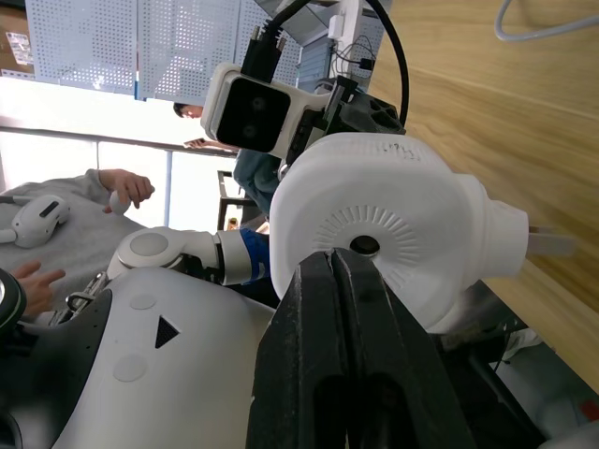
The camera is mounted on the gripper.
<question>Say the depth of point (x=258, y=256). I need it in metres. Format: JSON</question>
<answer>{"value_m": 0.428}</answer>
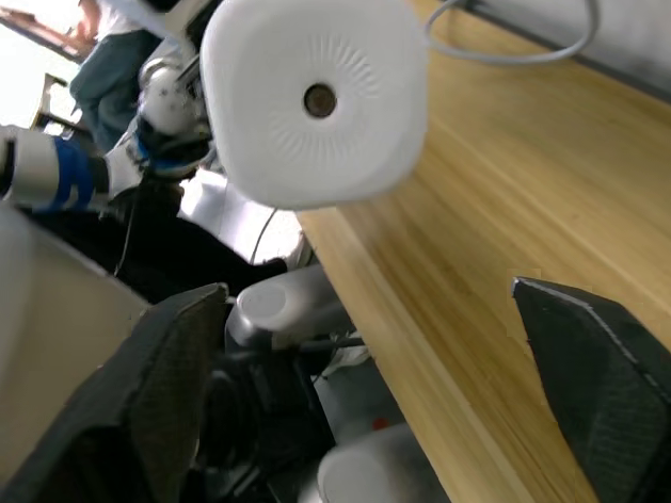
<question>Say the depth of point (x=176, y=349). I need it in metres. Format: JSON</question>
<answer>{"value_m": 0.074}</answer>
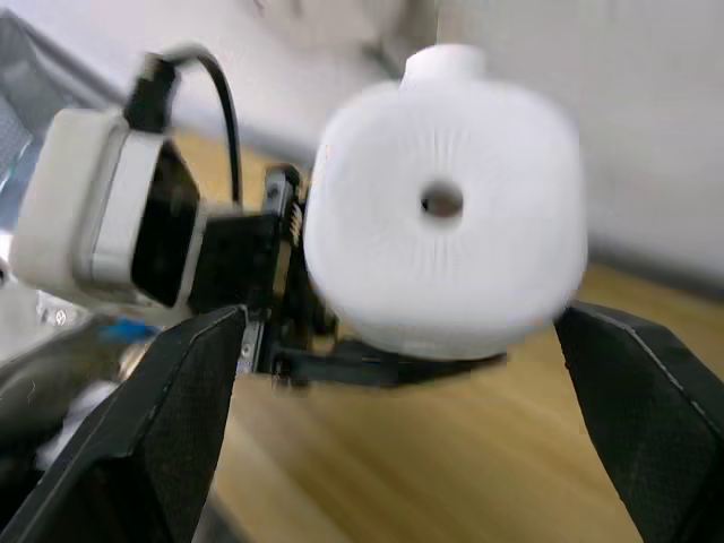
<question>Say the depth of point (x=602, y=458). I need it in metres. Format: JSON</question>
<answer>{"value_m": 0.084}</answer>
